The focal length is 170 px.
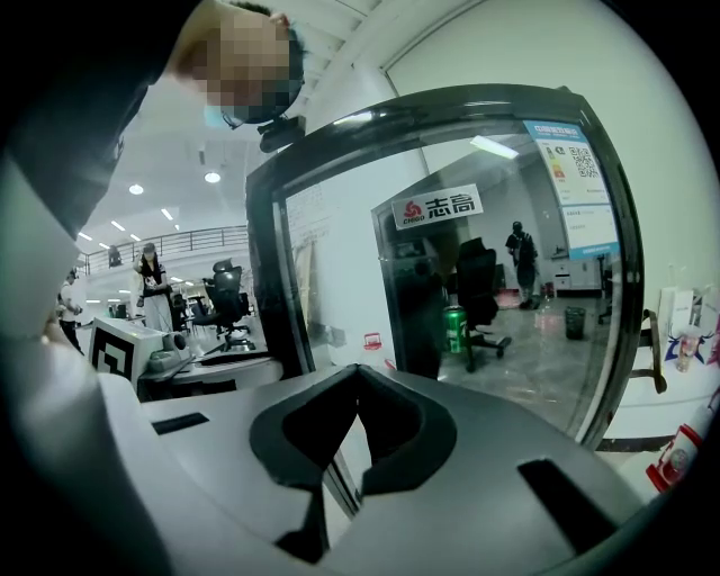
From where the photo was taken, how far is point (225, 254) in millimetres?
5248

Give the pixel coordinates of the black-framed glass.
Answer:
[473,258]

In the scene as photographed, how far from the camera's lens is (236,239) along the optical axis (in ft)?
18.213

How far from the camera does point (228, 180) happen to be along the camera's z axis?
439.0 cm

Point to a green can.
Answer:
[457, 329]
